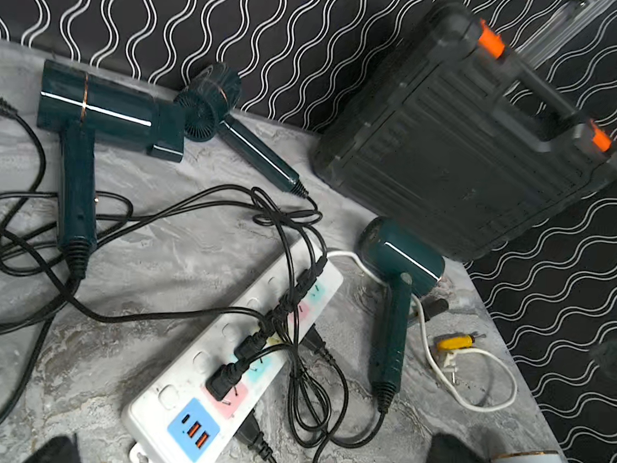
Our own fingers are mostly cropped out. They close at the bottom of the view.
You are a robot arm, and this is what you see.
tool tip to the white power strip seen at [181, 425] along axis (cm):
14
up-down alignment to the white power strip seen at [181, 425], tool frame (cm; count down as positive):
16
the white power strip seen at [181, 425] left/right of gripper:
left
